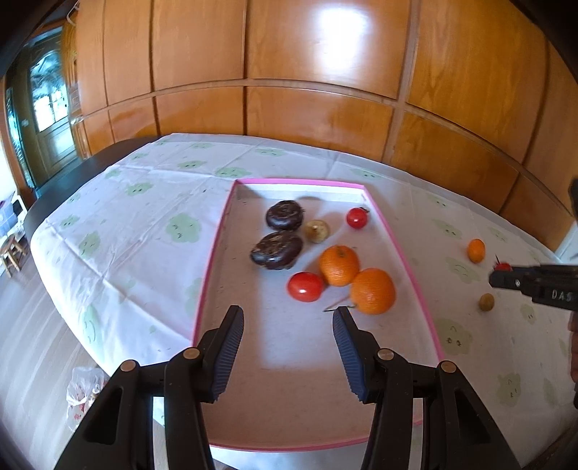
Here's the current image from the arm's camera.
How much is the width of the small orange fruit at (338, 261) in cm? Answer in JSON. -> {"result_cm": 3.6}
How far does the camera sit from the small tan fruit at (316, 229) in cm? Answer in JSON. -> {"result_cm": 23.7}
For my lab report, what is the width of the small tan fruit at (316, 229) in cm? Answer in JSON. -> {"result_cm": 2.8}
